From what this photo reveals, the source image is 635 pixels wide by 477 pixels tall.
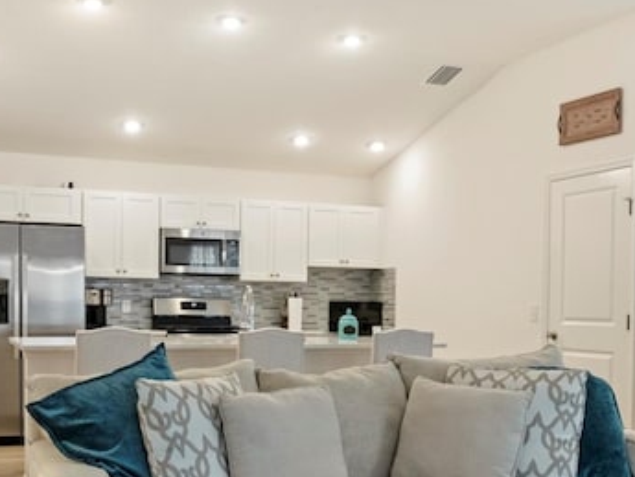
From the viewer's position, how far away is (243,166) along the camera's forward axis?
795cm

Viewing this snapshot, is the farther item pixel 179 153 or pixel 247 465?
pixel 179 153

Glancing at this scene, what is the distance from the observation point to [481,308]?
642 centimetres

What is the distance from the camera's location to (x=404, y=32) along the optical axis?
5.56 m

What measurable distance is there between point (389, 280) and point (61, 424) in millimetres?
5744

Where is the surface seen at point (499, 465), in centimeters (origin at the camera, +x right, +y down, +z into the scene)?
(63, 78, 278)

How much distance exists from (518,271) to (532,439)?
3.24m

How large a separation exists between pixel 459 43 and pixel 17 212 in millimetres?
3800

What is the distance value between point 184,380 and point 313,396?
0.46 m

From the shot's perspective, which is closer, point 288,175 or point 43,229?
point 43,229

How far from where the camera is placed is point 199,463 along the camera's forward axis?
2466 mm

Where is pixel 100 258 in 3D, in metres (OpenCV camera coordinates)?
(-1.90, 0.18, 7.05)

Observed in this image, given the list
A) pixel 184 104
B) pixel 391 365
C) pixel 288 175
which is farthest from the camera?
pixel 288 175

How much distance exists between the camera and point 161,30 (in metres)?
5.39

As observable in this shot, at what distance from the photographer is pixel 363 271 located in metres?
8.41

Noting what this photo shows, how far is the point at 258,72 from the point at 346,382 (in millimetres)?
3516

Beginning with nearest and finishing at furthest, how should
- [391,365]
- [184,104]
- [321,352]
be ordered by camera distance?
[391,365], [321,352], [184,104]

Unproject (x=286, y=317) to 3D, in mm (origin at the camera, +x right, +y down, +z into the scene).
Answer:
(-307, 776, 7923)

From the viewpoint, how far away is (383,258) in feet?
26.7

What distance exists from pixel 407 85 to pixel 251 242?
7.07 ft

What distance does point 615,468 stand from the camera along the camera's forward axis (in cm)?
299

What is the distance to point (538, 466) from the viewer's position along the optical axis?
9.41ft

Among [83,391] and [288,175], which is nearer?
[83,391]
